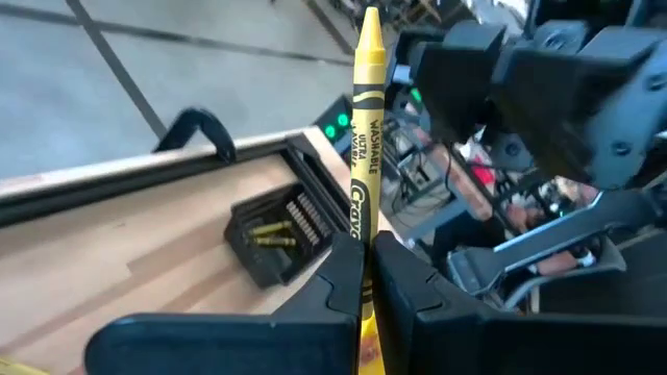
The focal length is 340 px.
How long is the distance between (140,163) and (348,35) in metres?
5.123

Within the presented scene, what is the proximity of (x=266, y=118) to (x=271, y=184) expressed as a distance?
184.3 centimetres

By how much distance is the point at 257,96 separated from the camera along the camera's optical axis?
2.381m

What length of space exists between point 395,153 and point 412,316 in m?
2.793

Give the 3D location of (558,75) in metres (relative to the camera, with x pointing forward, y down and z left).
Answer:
(0.108, -0.037, -0.072)

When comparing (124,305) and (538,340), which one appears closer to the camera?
(538,340)

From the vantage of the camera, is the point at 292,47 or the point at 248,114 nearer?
the point at 248,114

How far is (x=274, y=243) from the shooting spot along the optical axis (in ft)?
1.545

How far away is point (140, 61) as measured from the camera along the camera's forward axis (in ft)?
5.807

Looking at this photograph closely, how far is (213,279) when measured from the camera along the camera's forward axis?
383mm

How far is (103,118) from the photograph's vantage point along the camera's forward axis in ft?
4.635

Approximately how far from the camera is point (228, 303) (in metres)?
0.380

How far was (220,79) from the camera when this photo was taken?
218.4 centimetres

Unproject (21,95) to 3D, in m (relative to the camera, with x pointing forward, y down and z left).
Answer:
(1.228, -0.349, 1.155)

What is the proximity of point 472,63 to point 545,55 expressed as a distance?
47 mm

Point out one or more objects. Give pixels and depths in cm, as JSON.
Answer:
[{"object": "yellow crayon", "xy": [364, 156], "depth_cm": 9.1}]

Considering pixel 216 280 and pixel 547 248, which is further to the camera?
pixel 547 248

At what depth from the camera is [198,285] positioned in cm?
36.7
